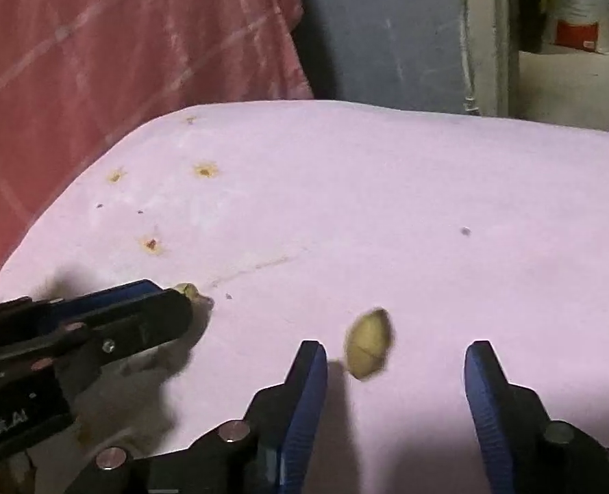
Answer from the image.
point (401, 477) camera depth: 0.100m.
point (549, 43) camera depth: 1.090m.
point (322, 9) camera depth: 0.530m.
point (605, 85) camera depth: 0.903m.
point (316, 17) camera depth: 0.545m.
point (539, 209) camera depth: 0.138m.
